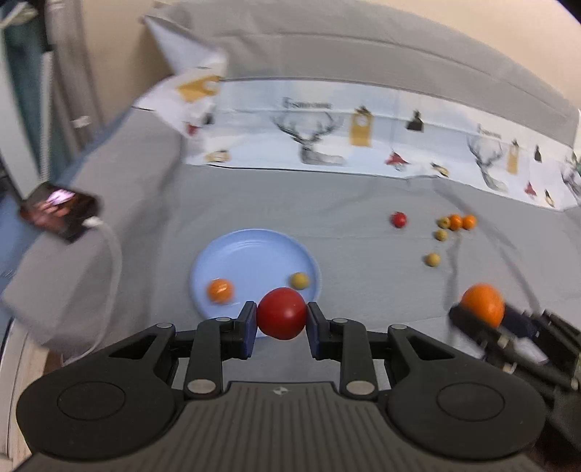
(1) Distance of the green fruit seen at (300, 280) from the lens, in inches? Return JSON.
Solution: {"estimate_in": 16}
(2) Which is closer: the orange fruit seen at (220, 291), the red fruit seen at (281, 318)? Return JSON.
Solution: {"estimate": "red fruit"}
(3) Check whether the width of the orange fruit seen at (220, 291) is under 0.8 inches. Return JSON.
Solution: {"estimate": false}
(4) how far between the orange fruit seen at (220, 291) and the green fruit seen at (300, 280)
I need it in inches. Return JSON.
Solution: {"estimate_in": 5}
